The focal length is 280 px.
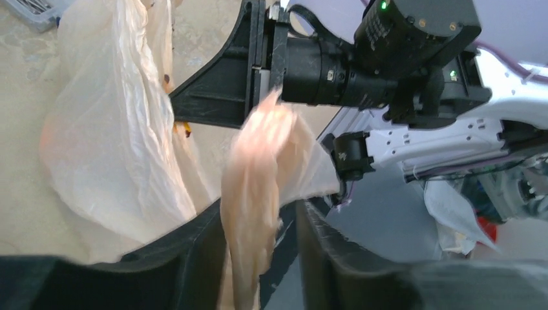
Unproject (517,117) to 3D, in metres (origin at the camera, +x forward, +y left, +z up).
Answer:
(0.317, -0.276, 0.046)

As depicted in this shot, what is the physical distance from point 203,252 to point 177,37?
508 millimetres

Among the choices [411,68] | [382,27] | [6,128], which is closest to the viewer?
[382,27]

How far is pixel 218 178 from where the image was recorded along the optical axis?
1.596 ft

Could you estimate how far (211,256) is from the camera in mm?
109

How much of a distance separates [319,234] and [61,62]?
46.4 centimetres

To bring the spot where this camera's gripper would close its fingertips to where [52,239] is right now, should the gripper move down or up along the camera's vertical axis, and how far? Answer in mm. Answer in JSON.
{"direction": "down", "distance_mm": 77}

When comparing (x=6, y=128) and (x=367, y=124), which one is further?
(x=367, y=124)

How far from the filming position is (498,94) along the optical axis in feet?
0.881

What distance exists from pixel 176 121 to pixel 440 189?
3.060 feet

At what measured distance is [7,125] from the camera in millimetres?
338

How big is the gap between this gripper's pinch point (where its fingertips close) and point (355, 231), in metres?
0.554

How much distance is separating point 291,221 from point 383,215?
12.29 inches

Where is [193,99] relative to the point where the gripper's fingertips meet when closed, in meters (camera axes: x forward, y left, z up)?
(0.086, 0.064, 0.074)

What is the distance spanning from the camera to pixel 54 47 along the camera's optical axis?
0.388 meters

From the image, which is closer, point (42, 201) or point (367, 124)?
point (42, 201)

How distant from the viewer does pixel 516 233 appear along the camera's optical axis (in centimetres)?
140.1

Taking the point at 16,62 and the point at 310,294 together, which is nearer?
the point at 310,294

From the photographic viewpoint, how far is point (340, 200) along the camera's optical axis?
2.056 ft

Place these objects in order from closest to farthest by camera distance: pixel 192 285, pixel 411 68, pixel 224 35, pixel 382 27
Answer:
1. pixel 192 285
2. pixel 382 27
3. pixel 411 68
4. pixel 224 35

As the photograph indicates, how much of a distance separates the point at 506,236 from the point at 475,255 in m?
0.707

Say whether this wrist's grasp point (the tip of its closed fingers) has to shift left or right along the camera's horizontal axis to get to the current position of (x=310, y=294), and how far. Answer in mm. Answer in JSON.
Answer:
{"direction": "right", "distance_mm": 20}

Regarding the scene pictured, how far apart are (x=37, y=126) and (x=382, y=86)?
419 mm

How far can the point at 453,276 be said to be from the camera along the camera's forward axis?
32 millimetres

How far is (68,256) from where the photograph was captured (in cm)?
34.0

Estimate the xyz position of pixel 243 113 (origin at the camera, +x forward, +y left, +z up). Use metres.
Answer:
(0.236, 0.029, 0.037)

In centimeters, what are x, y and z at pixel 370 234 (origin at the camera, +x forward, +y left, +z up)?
(67.8, -22.6, -19.0)
